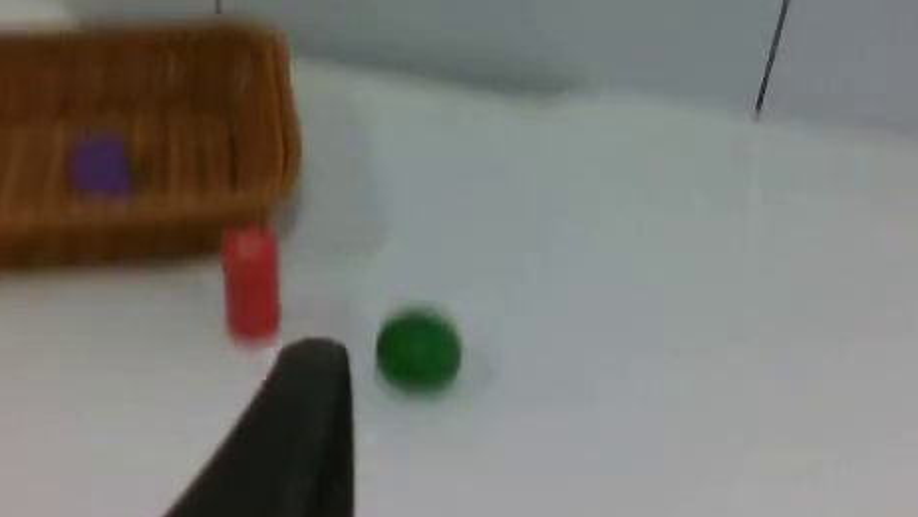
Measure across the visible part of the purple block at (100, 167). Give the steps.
True span ≈ 3.3 cm
Edges: (72, 167), (130, 167)
Span in pixels = 130 - 72 = 58 px
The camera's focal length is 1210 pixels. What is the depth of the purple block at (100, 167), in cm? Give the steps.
Distance from the camera = focal length * true span / span in pixels = 1210 * 3.3 / 58 = 68.8 cm
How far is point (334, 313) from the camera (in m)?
0.669
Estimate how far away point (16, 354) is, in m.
0.632
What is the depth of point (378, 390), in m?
0.621
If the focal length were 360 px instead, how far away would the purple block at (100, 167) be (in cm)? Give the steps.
Distance from the camera = focal length * true span / span in pixels = 360 * 3.3 / 58 = 20.5 cm
